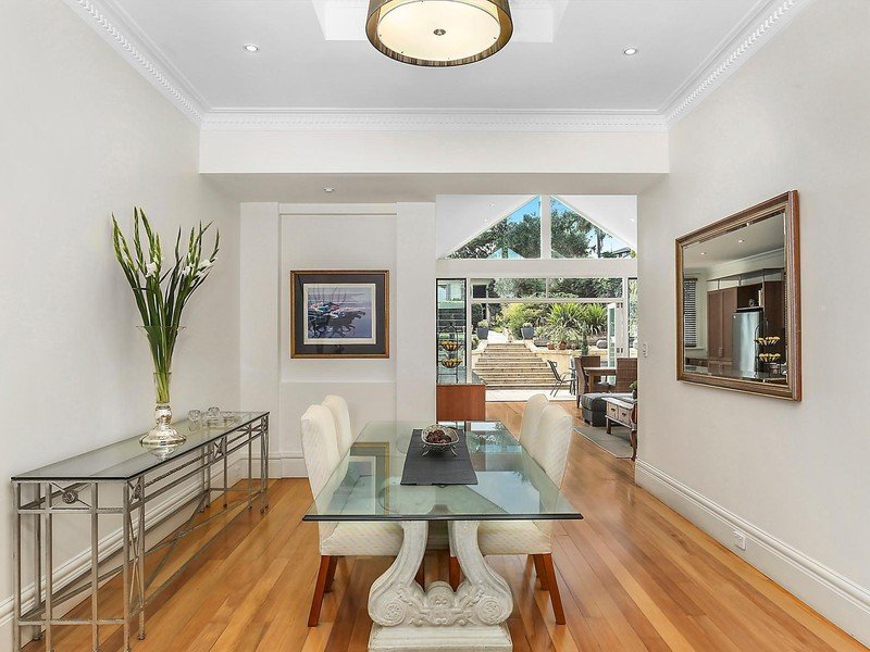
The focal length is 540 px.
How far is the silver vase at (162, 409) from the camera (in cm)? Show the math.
Endpoints: (154, 373), (183, 442)
Actual size ≈ 39.0 cm
Size in pixels = sqrt((183 - 154)^2 + (442 - 373)^2) = 75 px
Distance = focal length * actual size / size in pixels = 540 * 39.0 / 75 = 280.8 cm
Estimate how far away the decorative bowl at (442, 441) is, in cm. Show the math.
Endpoints: (421, 439), (459, 439)
Actual size ≈ 19.0 cm
Size in pixels = 459 - 421 = 38 px
Distance = focal length * actual size / size in pixels = 540 * 19.0 / 38 = 270.0 cm
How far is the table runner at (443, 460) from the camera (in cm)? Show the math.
Endpoints: (401, 479), (477, 479)
Actual size ≈ 34.8 cm
Size in pixels = 477 - 401 = 76 px
Distance = focal length * actual size / size in pixels = 540 * 34.8 / 76 = 247.3 cm
